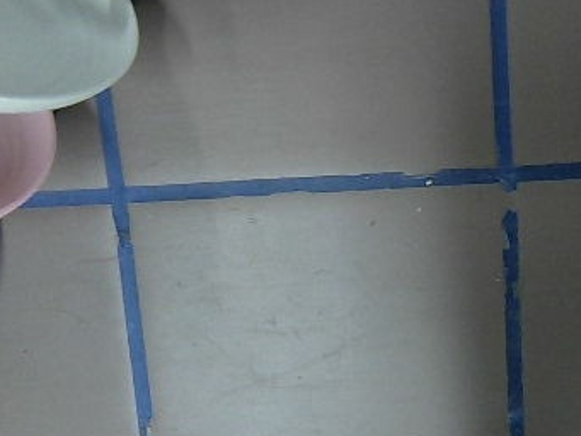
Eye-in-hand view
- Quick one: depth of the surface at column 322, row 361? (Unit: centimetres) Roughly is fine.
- 51 cm
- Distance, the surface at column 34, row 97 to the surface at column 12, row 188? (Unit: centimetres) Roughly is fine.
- 7 cm
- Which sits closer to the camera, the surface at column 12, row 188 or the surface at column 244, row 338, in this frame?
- the surface at column 12, row 188
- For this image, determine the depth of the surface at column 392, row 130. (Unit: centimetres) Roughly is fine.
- 48 cm
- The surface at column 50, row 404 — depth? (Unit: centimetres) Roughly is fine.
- 53 cm
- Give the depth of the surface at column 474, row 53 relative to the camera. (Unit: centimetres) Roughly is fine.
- 47 cm
